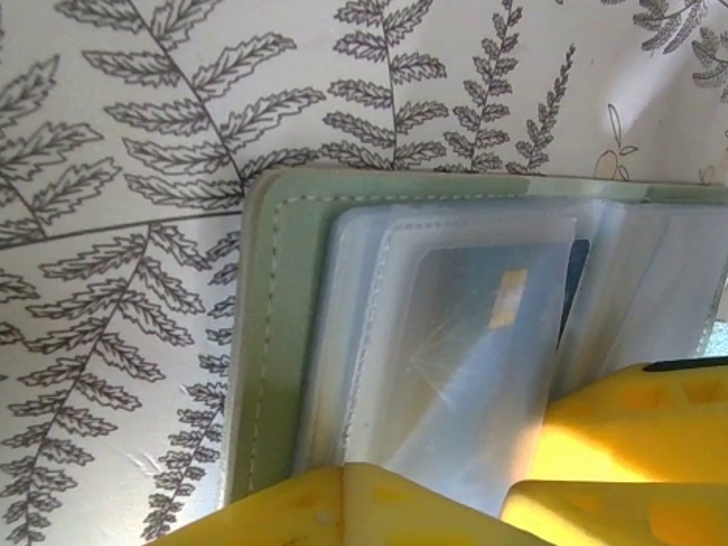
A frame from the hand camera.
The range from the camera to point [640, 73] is 0.13 m.
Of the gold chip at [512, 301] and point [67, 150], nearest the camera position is point [67, 150].
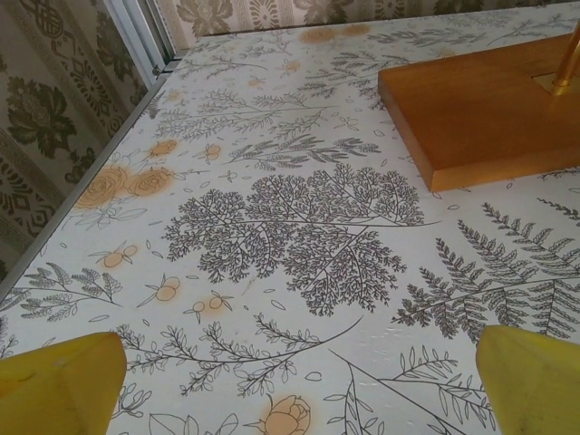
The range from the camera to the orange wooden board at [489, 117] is 0.22 m.
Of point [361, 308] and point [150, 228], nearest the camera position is point [361, 308].
